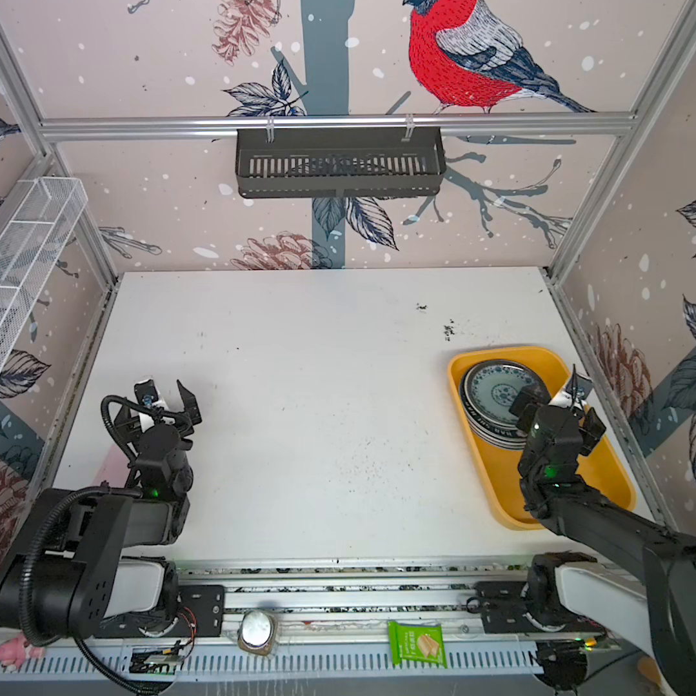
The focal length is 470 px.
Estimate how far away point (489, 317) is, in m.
1.137
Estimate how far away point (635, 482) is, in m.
0.886
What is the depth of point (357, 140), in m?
0.946
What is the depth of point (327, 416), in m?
0.972
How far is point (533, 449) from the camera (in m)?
0.699
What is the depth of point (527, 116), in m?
0.941
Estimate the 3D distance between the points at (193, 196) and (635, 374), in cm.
103.0
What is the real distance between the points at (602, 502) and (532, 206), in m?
0.748
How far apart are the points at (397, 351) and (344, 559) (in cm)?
46.0
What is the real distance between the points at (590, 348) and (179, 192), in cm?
104.5
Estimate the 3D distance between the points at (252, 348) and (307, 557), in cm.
45.5
